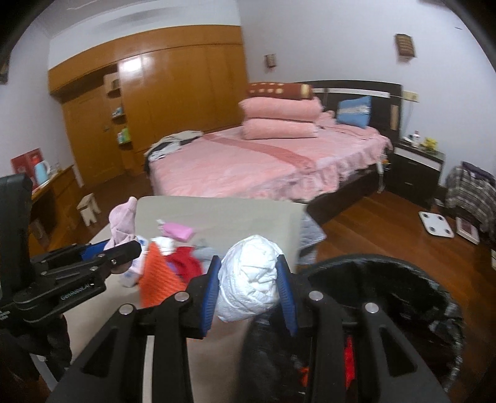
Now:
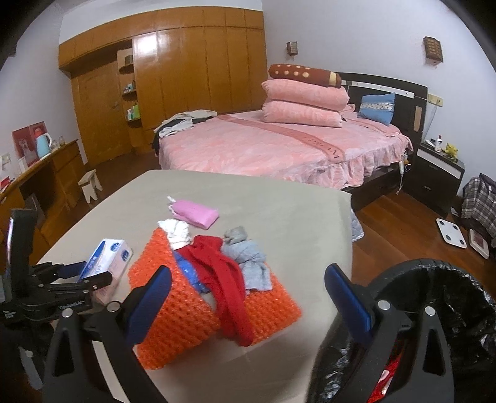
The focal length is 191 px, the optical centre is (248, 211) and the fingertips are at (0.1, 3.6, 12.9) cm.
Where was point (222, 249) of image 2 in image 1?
[192, 253]
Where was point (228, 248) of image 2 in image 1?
[195, 253]
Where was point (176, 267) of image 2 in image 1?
[165, 267]
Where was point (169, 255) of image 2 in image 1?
[160, 259]
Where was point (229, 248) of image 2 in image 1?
[195, 253]
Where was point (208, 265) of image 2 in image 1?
[183, 264]
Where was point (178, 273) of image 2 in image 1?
[167, 271]
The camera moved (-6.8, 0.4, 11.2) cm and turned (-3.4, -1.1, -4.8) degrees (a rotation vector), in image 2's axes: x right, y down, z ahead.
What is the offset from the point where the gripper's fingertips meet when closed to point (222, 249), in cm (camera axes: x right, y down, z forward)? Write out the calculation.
Match in image 1: (192, 253)
Lens distortion: too large to triangulate
Depth ≈ 21.3 cm
Right of the camera = (x − centre x) × depth ÷ focal length = (222 − 248) × 21.3 ÷ 191 = -2.9 cm
Down from the camera = (y − centre y) × depth ÷ focal length = (249 − 211) × 21.3 ÷ 191 = 4.2 cm
From the fingertips = (right, down, depth) − fingertips = (-2.9, 4.2, 21.3) − (0.1, 3.6, 12.9) = (-3.0, 0.6, 8.4) cm
Between the fingers? no
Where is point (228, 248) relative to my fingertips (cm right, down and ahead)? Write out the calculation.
Match in image 1: (195, 253)
Lens distortion: too large to triangulate
Depth ≈ 20.7 cm
Right of the camera = (x − centre x) × depth ÷ focal length = (228 − 248) × 20.7 ÷ 191 = -2.2 cm
Down from the camera = (y − centre y) × depth ÷ focal length = (248 − 211) × 20.7 ÷ 191 = 4.0 cm
From the fingertips = (right, down, depth) − fingertips = (-2.2, 4.0, 20.7) − (0.1, 3.6, 12.9) = (-2.3, 0.4, 7.8) cm
Between the fingers? no
